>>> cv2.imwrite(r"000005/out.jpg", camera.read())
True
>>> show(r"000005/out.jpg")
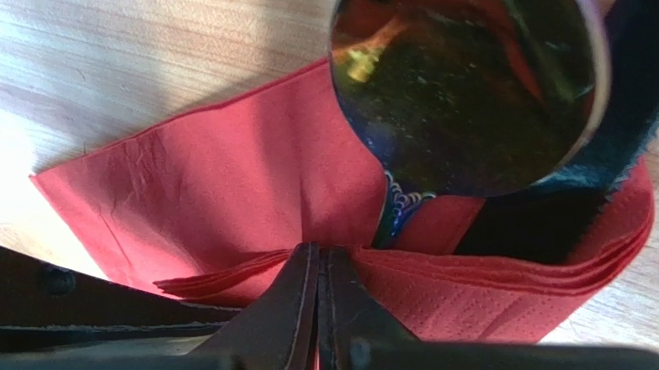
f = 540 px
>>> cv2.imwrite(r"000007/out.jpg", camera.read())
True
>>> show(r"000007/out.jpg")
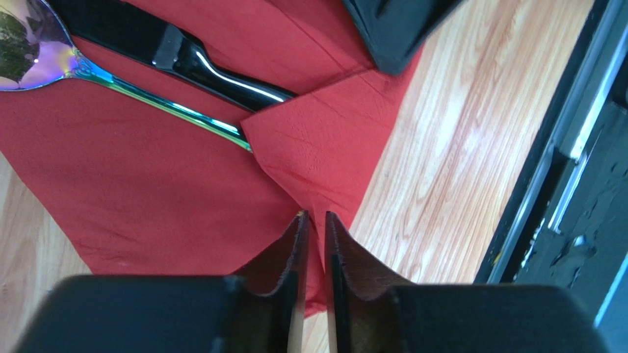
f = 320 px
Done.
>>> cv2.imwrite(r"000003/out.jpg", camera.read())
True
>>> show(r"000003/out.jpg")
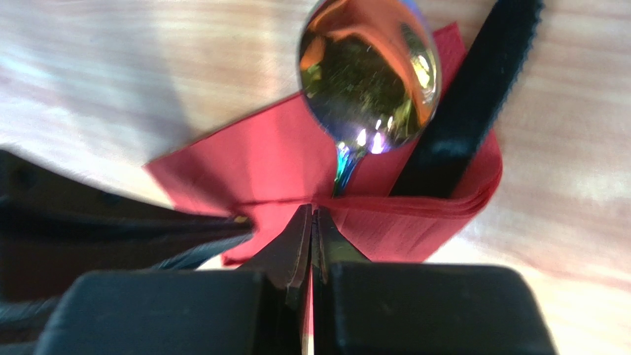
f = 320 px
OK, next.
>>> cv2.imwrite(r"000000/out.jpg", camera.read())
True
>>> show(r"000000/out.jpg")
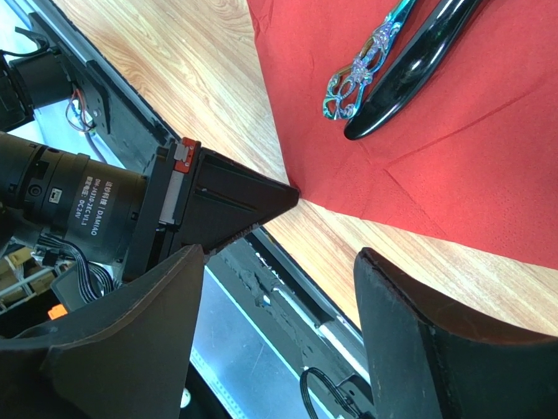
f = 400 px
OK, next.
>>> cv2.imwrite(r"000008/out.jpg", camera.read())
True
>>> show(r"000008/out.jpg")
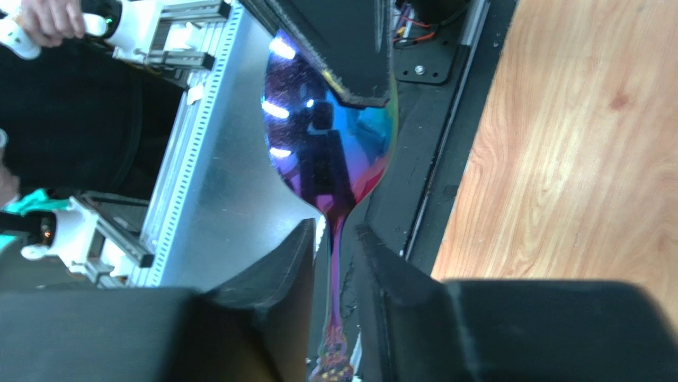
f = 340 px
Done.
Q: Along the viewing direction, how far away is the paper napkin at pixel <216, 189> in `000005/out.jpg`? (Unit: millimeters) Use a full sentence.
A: The paper napkin at pixel <216, 189> in `000005/out.jpg` sits 155 millimetres from the camera.
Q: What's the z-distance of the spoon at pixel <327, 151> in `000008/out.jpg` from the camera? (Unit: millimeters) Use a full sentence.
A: Looking through the camera, the spoon at pixel <327, 151> in `000008/out.jpg` is about 105 millimetres away.
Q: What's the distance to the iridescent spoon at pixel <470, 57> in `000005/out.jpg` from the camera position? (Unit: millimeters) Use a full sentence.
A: Looking through the camera, the iridescent spoon at pixel <470, 57> in `000005/out.jpg` is about 92 millimetres away.
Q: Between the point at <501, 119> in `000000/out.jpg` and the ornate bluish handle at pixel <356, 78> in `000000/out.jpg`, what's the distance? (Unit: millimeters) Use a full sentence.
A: The actual distance between the point at <501, 119> in `000000/out.jpg` and the ornate bluish handle at pixel <356, 78> in `000000/out.jpg` is close to 69 millimetres.
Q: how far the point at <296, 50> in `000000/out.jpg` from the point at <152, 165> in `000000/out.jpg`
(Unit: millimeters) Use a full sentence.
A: The Euclidean distance from the point at <296, 50> in `000000/out.jpg` to the point at <152, 165> in `000000/out.jpg` measures 102 millimetres.
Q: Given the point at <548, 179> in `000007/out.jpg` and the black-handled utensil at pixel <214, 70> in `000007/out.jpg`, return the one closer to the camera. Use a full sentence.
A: Measured from the camera, the closer of the point at <548, 179> in `000007/out.jpg` and the black-handled utensil at pixel <214, 70> in `000007/out.jpg` is the black-handled utensil at pixel <214, 70> in `000007/out.jpg`.
